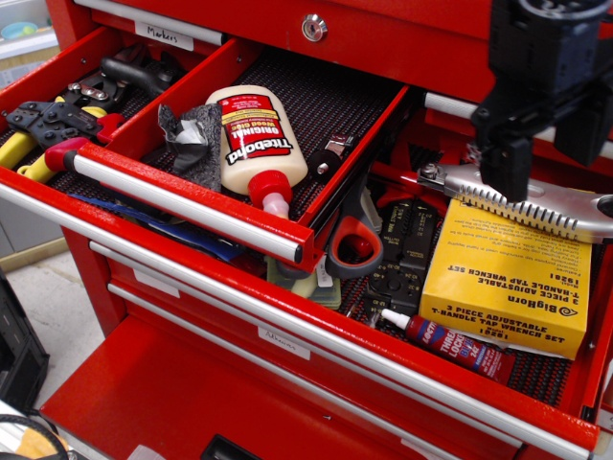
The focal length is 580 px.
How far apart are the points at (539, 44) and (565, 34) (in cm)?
1.4
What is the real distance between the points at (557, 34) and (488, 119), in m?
0.05
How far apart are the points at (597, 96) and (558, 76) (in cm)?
4.7
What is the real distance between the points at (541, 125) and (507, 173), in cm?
3.2
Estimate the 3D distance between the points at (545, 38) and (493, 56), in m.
0.04
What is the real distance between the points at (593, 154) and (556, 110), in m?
0.05
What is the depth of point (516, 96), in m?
0.29
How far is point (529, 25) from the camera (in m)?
0.27
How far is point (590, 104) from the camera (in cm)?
31.1
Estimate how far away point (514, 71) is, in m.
0.29
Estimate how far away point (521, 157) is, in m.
0.29
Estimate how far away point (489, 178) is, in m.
0.33
